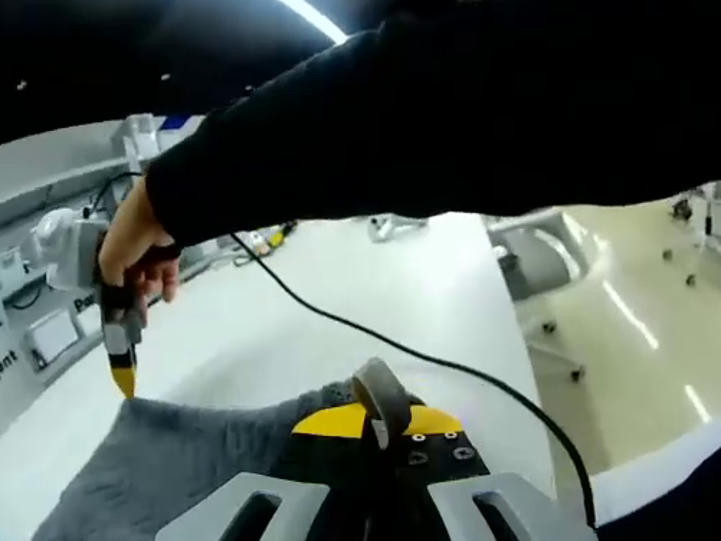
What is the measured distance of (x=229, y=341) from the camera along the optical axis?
39.0 cm

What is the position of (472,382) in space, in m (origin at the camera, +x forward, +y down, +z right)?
(0.175, 0.071, 0.070)

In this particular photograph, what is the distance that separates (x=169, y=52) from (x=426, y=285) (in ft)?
10.495

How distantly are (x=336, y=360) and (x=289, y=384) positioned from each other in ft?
0.152

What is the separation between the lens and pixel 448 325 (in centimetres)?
24.6

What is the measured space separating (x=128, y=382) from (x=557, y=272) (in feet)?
3.065

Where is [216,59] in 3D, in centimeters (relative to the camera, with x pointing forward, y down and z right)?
(249.6, -231.2, -162.2)

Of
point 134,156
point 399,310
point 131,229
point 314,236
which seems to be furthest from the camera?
point 134,156

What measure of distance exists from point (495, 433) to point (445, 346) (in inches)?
3.75

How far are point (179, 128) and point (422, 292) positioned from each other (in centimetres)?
415.7

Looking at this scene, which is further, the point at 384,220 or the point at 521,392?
the point at 384,220

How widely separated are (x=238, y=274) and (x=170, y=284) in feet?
2.025

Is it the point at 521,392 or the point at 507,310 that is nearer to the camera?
the point at 521,392

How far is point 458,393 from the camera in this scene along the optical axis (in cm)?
17.1

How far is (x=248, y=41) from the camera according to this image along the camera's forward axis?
2.484m

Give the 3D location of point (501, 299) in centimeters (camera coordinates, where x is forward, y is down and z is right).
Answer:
(24.7, 2.6, 12.4)

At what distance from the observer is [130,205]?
7.75 inches

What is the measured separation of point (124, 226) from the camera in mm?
197

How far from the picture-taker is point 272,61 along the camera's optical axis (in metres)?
3.184

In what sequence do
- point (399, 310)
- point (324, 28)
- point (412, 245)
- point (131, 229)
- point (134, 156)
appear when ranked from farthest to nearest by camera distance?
point (324, 28) > point (134, 156) > point (412, 245) > point (399, 310) > point (131, 229)

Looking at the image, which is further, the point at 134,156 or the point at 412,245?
the point at 134,156

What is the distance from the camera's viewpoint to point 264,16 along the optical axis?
219.3 centimetres

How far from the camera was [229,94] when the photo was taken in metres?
3.402
